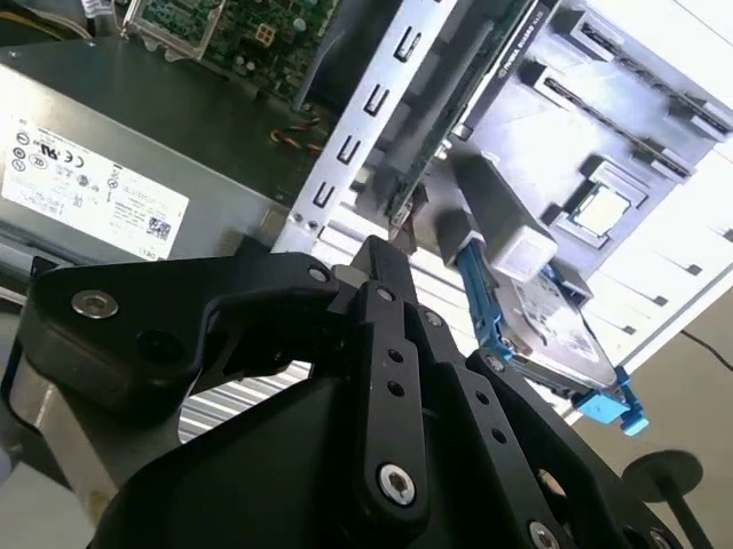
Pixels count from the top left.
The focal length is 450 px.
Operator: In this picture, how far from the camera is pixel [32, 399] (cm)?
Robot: 7 cm
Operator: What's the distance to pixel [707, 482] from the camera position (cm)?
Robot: 185 cm
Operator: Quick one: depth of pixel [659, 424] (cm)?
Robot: 168 cm
